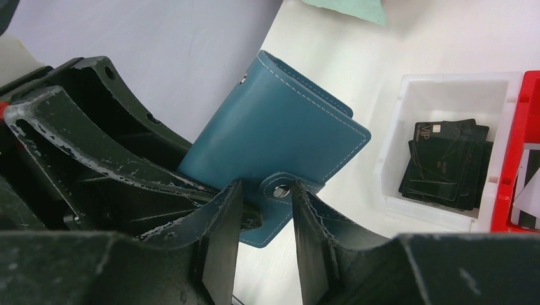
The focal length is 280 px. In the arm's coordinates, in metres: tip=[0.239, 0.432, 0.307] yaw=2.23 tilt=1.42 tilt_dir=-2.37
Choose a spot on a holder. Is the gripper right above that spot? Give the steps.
Holder: pixel (280, 127)
Spot straight below the gripper: (265, 184)
Offset right in the image ~ 0.024 m
Offset up in the image ~ 0.017 m
Image right, in the arm's axes = (cos(yaw), sin(yaw)) = (cos(2.23), sin(2.23)) = (-0.612, 0.790)
Image up, in the arm's axes = (-sin(yaw), cos(yaw)) = (-0.790, -0.612)
Move = offset right * image right + offset up * image up = 0.024 * (-0.612, 0.790) + 0.017 * (-0.790, -0.612) = (-0.028, 0.009) m
Target = tip + move = (0.239, 0.432) + (-0.028, 0.009) = (0.211, 0.441) m
Length of the move = sqrt((-0.028)**2 + 0.009**2) = 0.029 m
Lined up (within 0.02 m)? 0.029 >= 0.02, so no
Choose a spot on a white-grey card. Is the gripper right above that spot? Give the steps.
White-grey card: pixel (525, 190)
Spot straight below the gripper: (265, 184)
Offset right in the image ~ 0.145 m
Offset up in the image ~ 0.050 m (measured in the arm's xy plane; from this camera angle, the point appears below the landing spot)
Image right, in the arm's axes = (cos(yaw), sin(yaw)) = (cos(2.23), sin(2.23)) = (-0.612, 0.790)
Image up, in the arm's axes = (-sin(yaw), cos(yaw)) = (-0.790, -0.612)
Move = offset right * image right + offset up * image up = 0.145 * (-0.612, 0.790) + 0.050 * (-0.790, -0.612) = (-0.128, 0.084) m
Target = tip + move = (0.239, 0.432) + (-0.128, 0.084) = (0.111, 0.516) m
Length of the move = sqrt((-0.128)**2 + 0.084**2) = 0.153 m
Lined up (within 0.02 m)? 0.153 >= 0.02, so no
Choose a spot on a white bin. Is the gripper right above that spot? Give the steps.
White bin: pixel (446, 83)
Spot straight below the gripper: (265, 184)
Offset right in the image ~ 0.111 m
Offset up in the image ~ 0.179 m
Image right, in the arm's axes = (cos(yaw), sin(yaw)) = (cos(2.23), sin(2.23)) = (-0.612, 0.790)
Image up, in the arm's axes = (-sin(yaw), cos(yaw)) = (-0.790, -0.612)
Move = offset right * image right + offset up * image up = 0.111 * (-0.612, 0.790) + 0.179 * (-0.790, -0.612) = (-0.209, -0.022) m
Target = tip + move = (0.239, 0.432) + (-0.209, -0.022) = (0.030, 0.410) m
Length of the move = sqrt((-0.209)**2 + (-0.022)**2) = 0.210 m
Lined up (within 0.02 m)? 0.210 >= 0.02, so no
